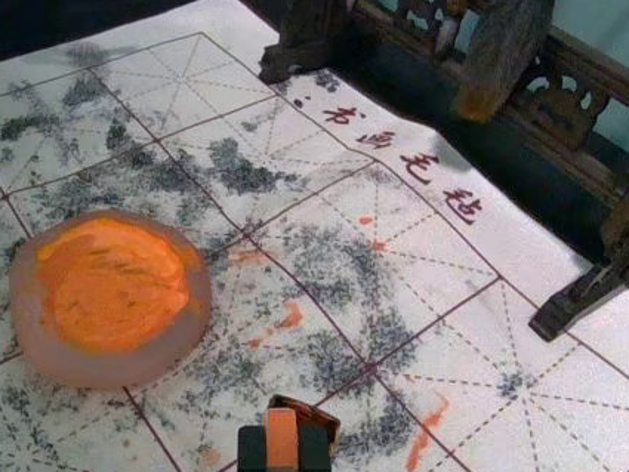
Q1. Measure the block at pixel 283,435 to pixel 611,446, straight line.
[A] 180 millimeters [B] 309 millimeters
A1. A

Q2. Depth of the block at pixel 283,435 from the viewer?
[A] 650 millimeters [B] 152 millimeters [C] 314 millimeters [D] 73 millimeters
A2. B

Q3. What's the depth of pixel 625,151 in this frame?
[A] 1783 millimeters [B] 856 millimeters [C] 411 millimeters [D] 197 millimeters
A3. C

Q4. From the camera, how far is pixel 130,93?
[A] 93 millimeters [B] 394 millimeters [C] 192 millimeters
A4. B

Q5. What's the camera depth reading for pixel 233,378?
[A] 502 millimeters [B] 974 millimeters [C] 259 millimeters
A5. C

